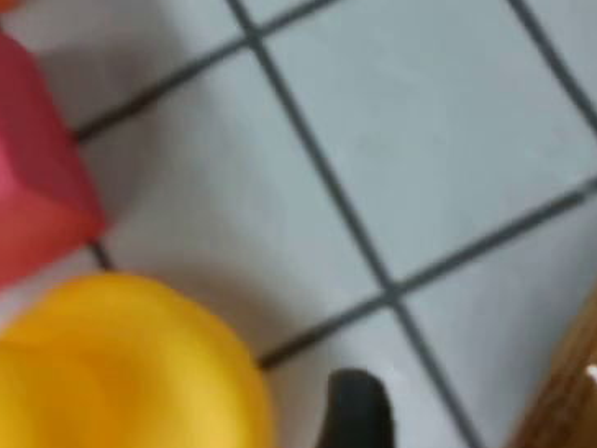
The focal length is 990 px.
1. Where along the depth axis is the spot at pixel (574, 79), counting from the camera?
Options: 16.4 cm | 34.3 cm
16.4 cm
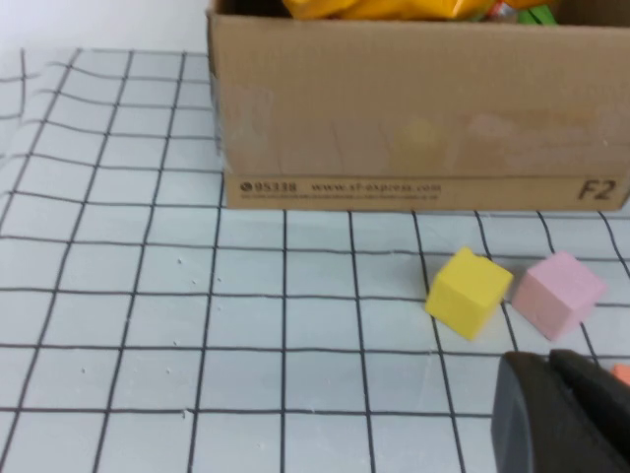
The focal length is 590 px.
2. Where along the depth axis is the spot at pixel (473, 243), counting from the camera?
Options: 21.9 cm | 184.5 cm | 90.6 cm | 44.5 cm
44.5 cm
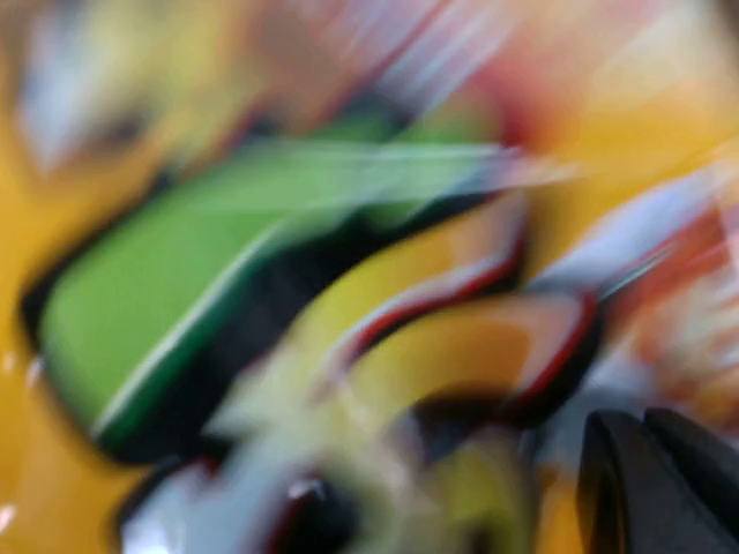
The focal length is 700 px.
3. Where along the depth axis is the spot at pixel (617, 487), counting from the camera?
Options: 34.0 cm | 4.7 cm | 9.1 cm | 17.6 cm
9.1 cm
